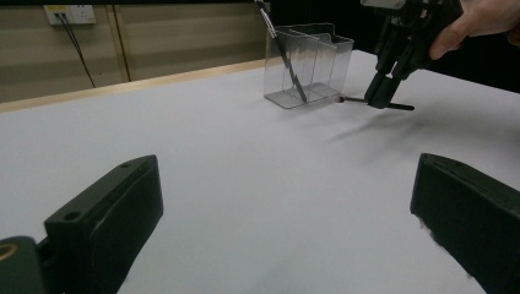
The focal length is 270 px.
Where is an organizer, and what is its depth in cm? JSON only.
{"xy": [318, 50], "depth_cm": 35.6}
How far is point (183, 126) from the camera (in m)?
0.33
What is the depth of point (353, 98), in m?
0.41
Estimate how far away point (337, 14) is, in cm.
110.8
